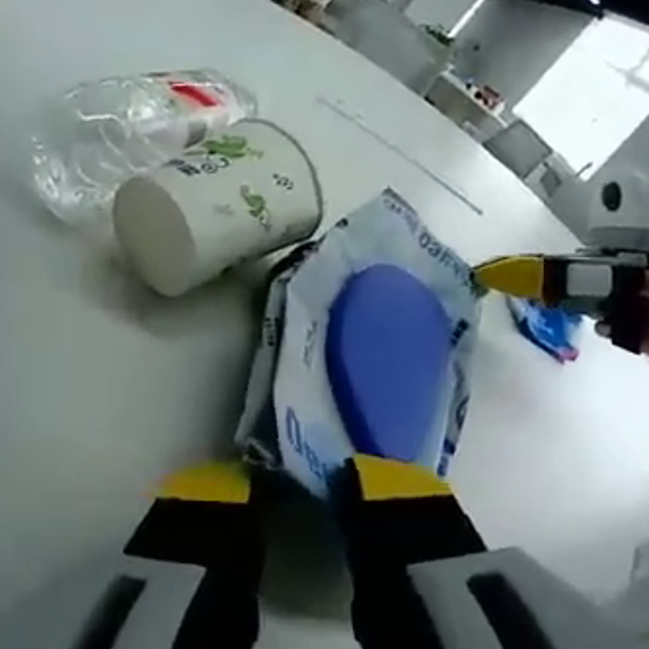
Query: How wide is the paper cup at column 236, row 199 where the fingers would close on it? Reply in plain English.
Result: The real width of the paper cup at column 236, row 199 is roughly 2.1 inches.
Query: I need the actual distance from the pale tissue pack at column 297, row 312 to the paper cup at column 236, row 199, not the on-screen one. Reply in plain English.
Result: Measured point to point, the pale tissue pack at column 297, row 312 and the paper cup at column 236, row 199 are 2.0 inches apart.
